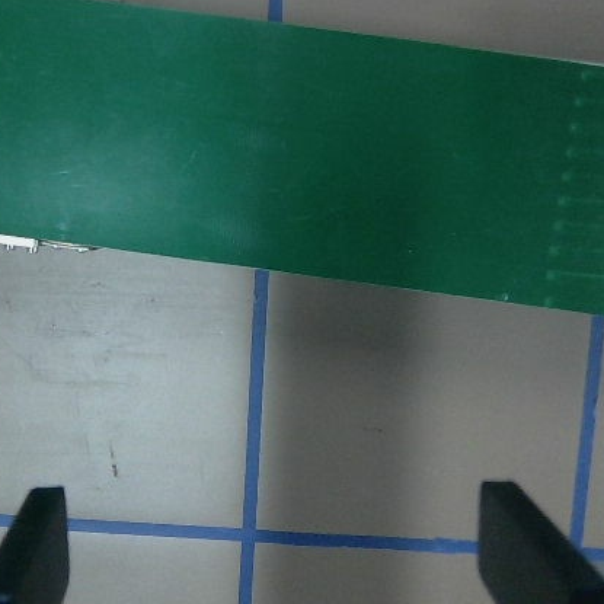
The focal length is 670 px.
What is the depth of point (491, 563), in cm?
14.0
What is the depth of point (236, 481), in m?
0.504
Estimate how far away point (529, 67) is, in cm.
40.4
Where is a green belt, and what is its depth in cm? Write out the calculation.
Position in the image: (96, 122)
Edges: (296, 272), (325, 31)
Size in pixels = sqrt((325 - 296)**2 + (272 - 31)**2) = 243 px
Actual size ~ 14.7 cm
Depth = focal length * actual size / size in pixels = 670 * 14.7 / 243 = 40.5 cm
